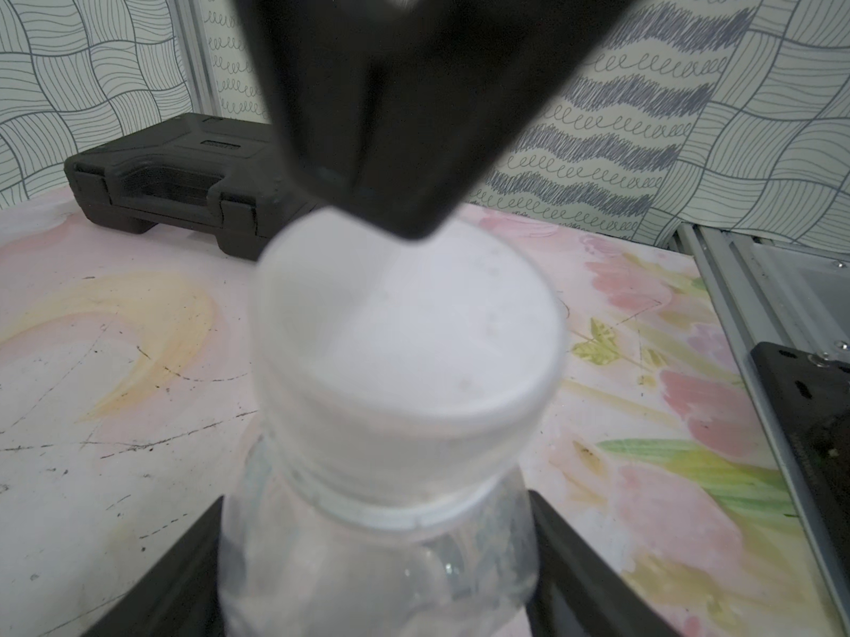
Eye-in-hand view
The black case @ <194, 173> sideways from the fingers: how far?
17.7 cm left, approximately.
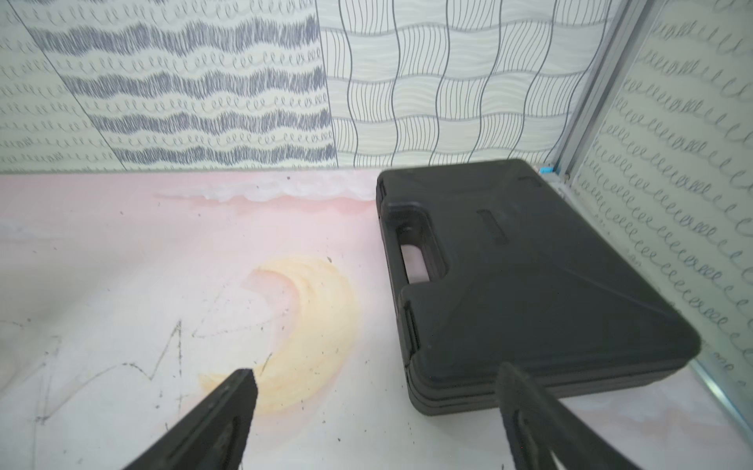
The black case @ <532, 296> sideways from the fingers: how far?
11.3 cm right, approximately.
